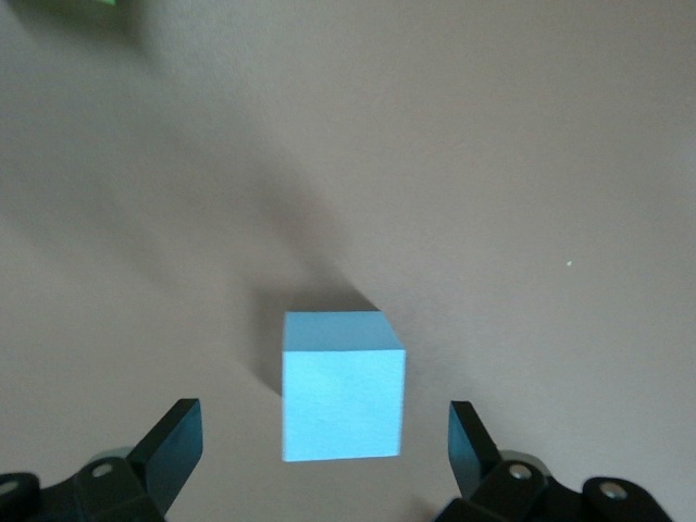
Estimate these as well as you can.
Tell me if the blue block @ x=343, y=383 is nearer to the camera than 10 cm.
A. No
B. Yes
A. No
Tell me if point x=386, y=148 is nearer to the camera than 17 cm.
A. Yes
B. No
B. No
Tell me if point x=58, y=412 is nearer to the camera than 10 cm.
A. No
B. Yes
A. No
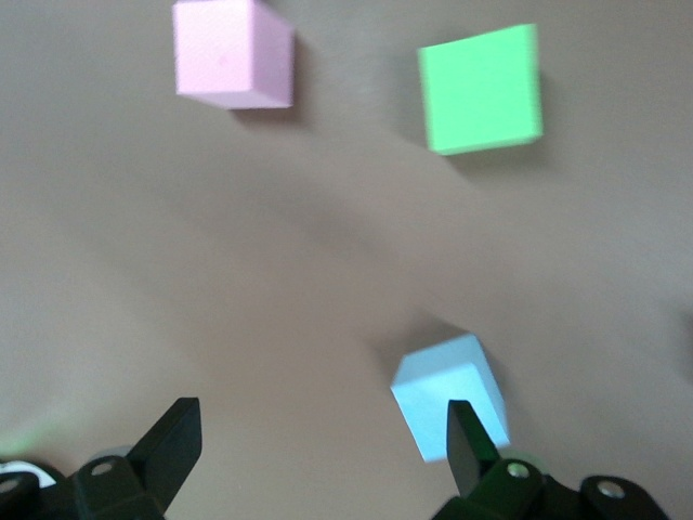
Tell me if the green block @ x=482, y=88 is nearer to the camera than 40 cm.
A. Yes
B. No
A. Yes
Tell me if the pink block @ x=231, y=51 is nearer to the camera than 60 cm.
A. Yes
B. No
A. Yes
Tell me if point x=645, y=265 is nearer to the camera than 20 cm.
A. Yes
B. No
B. No
